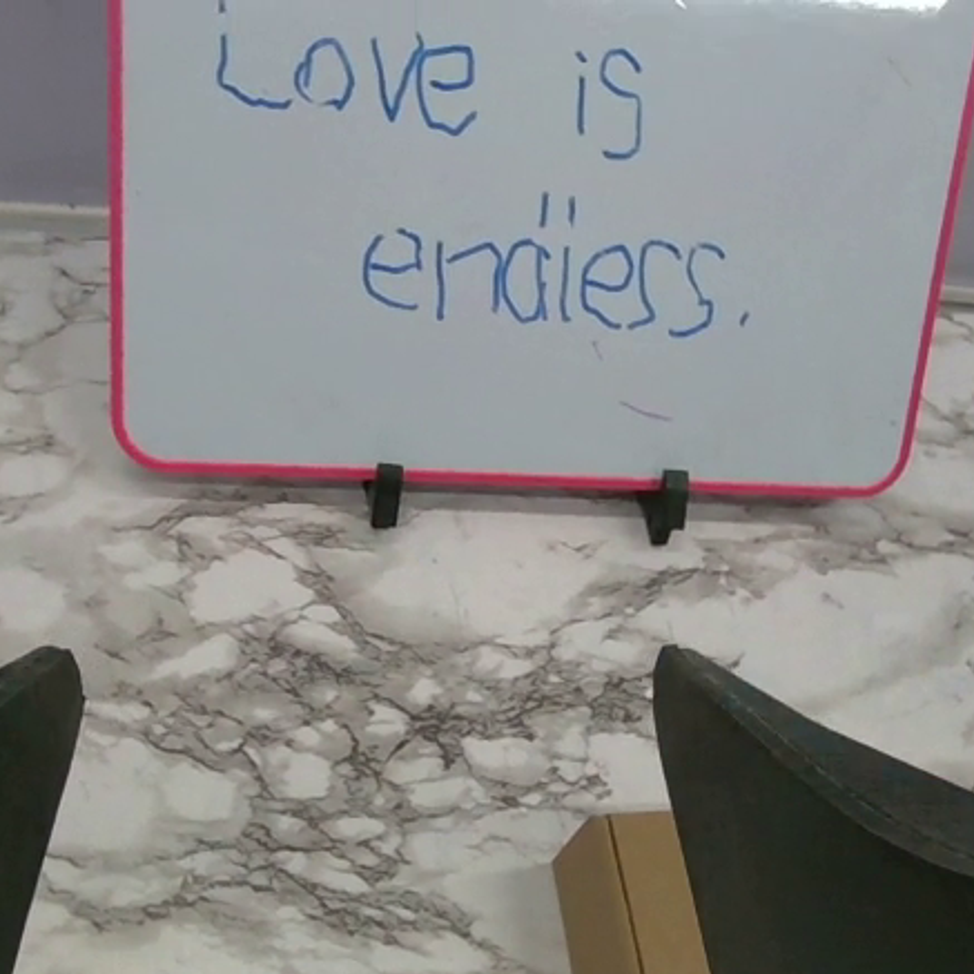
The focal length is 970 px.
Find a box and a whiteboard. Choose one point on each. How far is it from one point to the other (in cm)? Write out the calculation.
Box: pixel (634, 941), depth ≈ 33.7 cm
Whiteboard: pixel (529, 235), depth ≈ 46.5 cm
Difference in the image plane ≈ 28.9 cm
Depth difference = 46.5 - 33.7 = 12.8 cm
Straight-line distance = √(difference in the image plane² + depth difference²) = √(28.9² + 12.8²) = 31.6 cm
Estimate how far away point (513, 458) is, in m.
0.491
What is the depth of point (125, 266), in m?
0.442
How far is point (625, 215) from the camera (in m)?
0.469
